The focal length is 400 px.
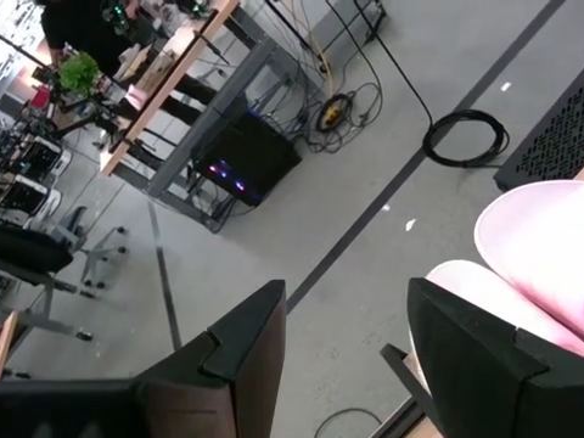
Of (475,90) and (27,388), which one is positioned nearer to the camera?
(27,388)

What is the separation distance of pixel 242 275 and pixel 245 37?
1.43 meters

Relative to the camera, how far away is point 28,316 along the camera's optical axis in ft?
10.02

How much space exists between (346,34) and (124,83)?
57.45 inches

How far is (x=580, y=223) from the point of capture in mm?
243

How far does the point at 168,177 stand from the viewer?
2484 millimetres

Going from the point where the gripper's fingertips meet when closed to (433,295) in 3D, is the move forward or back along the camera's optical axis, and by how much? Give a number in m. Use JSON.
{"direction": "back", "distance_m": 0.019}

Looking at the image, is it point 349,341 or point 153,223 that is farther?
point 153,223

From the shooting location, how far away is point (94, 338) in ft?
10.79

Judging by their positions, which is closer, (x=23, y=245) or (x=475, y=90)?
(x=475, y=90)

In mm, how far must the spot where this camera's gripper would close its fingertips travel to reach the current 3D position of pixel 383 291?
1563

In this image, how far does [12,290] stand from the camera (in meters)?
3.69

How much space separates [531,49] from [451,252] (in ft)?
3.19

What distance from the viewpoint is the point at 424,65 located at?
2.09 metres

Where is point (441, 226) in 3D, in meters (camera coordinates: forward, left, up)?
(1.557, -0.598, -0.032)

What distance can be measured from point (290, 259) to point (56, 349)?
9.422ft

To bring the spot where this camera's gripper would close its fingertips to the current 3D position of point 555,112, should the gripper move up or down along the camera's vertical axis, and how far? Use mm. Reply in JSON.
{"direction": "up", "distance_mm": 248}

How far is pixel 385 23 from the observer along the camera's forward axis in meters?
2.53

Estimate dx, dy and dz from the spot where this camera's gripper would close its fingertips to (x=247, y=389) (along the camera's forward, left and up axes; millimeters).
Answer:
(-42, 22, -9)

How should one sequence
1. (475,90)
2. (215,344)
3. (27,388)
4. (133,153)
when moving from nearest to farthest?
(27,388) < (215,344) < (475,90) < (133,153)

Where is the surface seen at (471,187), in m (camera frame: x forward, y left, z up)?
(1.538, -0.714, 0.123)

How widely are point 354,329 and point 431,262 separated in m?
0.42

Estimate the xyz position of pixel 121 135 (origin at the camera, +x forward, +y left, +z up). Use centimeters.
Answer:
(229.9, 98.0, 47.8)

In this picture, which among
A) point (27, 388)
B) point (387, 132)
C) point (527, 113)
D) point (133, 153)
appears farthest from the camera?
point (133, 153)

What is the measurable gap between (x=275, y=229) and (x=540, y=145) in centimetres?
165.0

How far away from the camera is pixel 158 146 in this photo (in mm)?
2894

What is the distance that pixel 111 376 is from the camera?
2.81 meters
